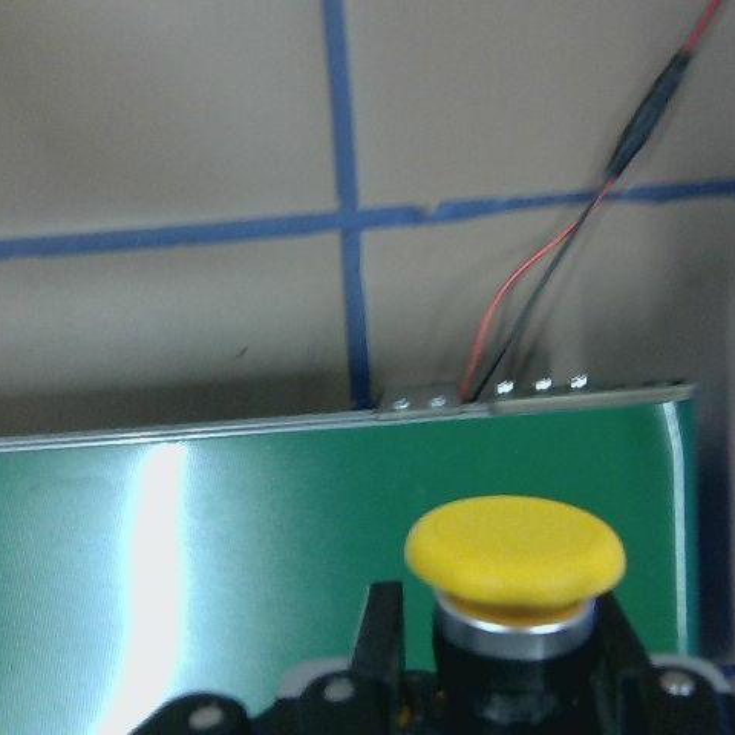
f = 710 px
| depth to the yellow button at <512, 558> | 0.13 m |
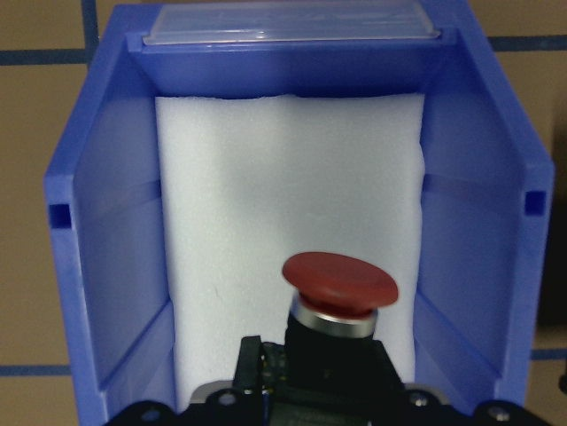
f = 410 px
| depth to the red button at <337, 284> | 0.14 m |
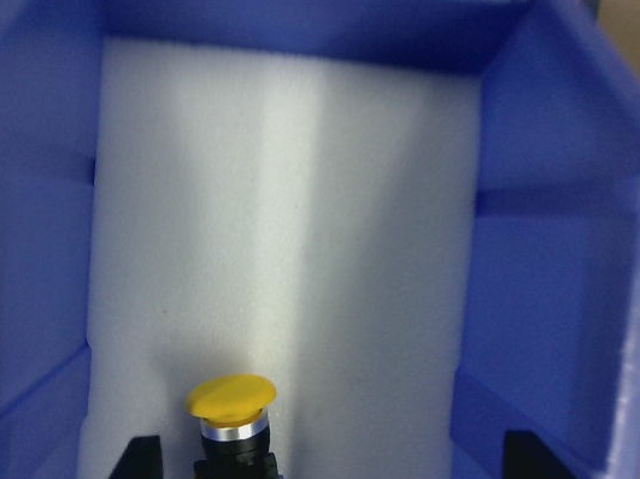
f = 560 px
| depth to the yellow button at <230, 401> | 0.25 m |
